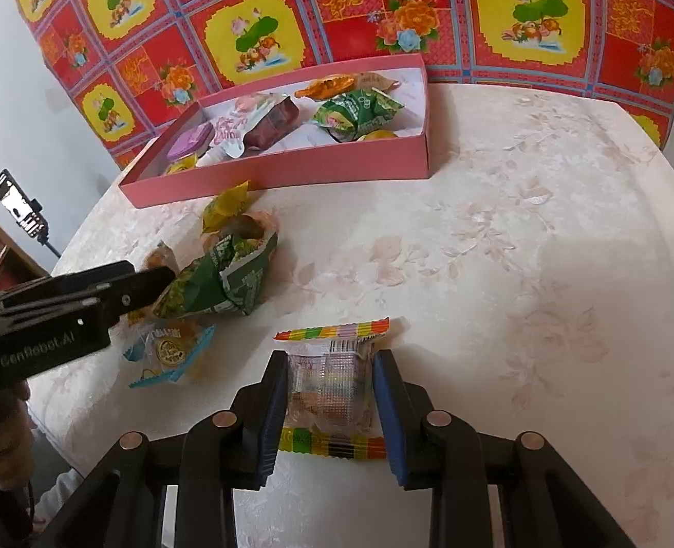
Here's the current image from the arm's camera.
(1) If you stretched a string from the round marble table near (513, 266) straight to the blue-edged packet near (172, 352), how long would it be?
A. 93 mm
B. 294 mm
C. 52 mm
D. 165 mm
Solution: D
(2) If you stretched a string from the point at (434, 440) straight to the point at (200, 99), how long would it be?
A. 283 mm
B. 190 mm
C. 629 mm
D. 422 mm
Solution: D
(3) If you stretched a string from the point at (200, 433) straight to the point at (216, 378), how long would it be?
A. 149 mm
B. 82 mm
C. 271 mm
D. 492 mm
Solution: B
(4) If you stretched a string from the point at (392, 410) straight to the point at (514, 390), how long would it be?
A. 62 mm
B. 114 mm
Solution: A
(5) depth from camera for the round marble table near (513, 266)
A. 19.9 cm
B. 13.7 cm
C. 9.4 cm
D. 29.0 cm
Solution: B
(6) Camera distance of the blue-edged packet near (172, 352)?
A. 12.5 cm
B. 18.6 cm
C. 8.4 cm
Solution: A
